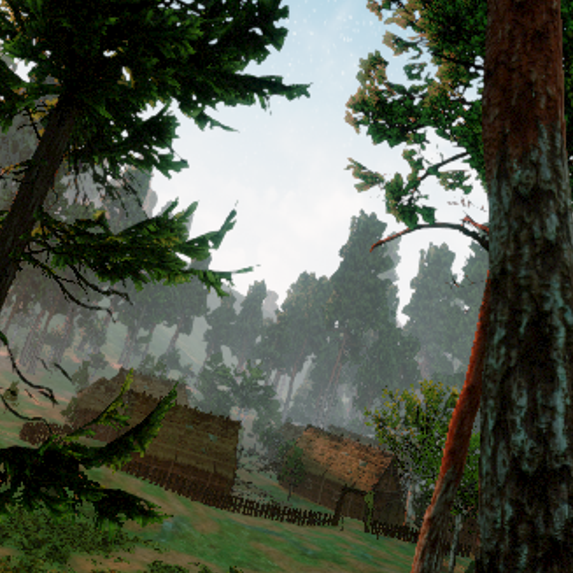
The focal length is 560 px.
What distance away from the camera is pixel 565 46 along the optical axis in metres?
13.7

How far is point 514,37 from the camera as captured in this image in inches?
249

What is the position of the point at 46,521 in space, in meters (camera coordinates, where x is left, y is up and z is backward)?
(13.86, -13.09, -32.56)

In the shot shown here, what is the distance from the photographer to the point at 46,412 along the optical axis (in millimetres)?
70430

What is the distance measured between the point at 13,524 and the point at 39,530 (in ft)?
4.61

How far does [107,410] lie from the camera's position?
37.4 ft

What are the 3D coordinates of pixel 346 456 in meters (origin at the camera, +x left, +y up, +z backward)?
(-6.73, -20.31, -74.52)

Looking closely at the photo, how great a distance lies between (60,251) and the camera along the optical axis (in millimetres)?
11832

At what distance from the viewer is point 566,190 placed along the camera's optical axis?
5.87m

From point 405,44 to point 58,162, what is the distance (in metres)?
14.4

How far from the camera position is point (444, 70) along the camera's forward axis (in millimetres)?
16739

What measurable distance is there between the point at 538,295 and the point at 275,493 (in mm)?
72836

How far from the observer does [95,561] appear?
2893cm

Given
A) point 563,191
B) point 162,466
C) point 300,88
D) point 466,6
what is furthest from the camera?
point 162,466

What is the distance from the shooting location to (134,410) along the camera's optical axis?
59.8 meters

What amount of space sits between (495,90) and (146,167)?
10006 mm

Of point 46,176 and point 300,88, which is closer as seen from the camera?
point 46,176

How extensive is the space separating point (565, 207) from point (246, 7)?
28.0ft

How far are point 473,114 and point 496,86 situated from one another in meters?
9.65

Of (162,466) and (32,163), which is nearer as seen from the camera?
(32,163)

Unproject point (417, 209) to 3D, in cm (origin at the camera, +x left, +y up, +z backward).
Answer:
(-336, 215, -1514)

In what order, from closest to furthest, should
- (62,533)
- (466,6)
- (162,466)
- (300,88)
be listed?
(300,88)
(466,6)
(62,533)
(162,466)

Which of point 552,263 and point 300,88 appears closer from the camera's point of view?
point 552,263
